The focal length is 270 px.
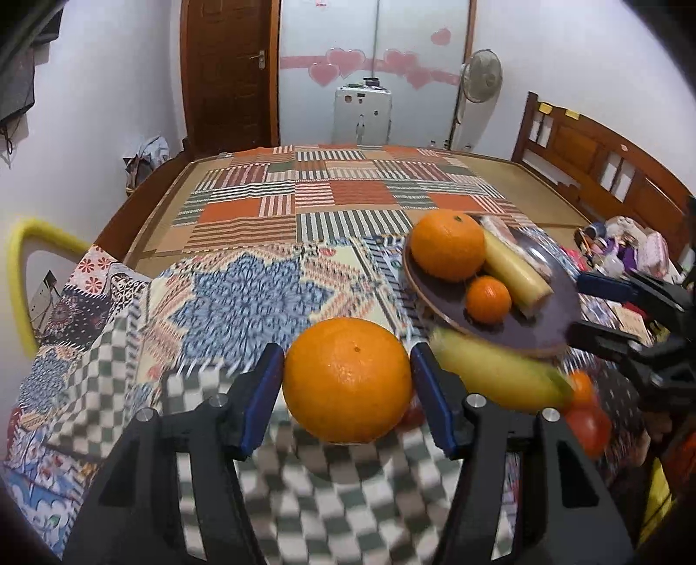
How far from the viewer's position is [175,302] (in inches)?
8.14

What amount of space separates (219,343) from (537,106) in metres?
1.85

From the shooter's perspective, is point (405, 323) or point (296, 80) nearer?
point (405, 323)

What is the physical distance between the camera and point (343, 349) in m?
0.11

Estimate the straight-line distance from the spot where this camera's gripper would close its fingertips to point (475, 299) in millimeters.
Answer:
111

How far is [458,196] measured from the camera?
2.688ft

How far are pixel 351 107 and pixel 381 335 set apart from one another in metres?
1.70

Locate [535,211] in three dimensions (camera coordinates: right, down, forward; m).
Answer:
(0.736, -0.276, 0.846)

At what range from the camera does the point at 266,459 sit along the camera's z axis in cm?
11.9

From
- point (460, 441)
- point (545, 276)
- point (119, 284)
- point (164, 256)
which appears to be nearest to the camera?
point (460, 441)

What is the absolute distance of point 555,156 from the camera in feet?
3.43

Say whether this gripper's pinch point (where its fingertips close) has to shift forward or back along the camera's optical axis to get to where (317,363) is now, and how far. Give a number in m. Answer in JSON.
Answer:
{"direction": "back", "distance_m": 0.027}

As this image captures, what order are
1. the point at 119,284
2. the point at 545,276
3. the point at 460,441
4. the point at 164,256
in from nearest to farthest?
1. the point at 460,441
2. the point at 545,276
3. the point at 119,284
4. the point at 164,256

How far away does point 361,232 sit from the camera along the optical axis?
2.036 ft

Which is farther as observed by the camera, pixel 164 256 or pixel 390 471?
pixel 164 256

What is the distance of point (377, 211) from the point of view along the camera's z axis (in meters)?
0.69

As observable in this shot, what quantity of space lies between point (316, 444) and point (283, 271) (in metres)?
0.16

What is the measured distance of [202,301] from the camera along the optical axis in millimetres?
210

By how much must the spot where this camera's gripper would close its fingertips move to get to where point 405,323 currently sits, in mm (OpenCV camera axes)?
(45, -2, 75)

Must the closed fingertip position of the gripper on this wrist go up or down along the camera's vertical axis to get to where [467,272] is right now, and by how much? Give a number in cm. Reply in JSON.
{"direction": "up", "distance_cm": 4.2}

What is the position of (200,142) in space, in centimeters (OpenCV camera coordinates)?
(-146.0, -136.8, 208.1)

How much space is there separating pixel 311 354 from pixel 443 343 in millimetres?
83

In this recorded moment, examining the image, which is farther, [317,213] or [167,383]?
[317,213]

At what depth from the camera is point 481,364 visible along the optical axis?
139mm

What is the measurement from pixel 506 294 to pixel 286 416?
17.7cm

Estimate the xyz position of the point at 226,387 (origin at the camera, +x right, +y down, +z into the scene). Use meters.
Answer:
(-0.078, 0.068, 0.148)

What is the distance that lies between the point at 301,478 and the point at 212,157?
1.28 meters
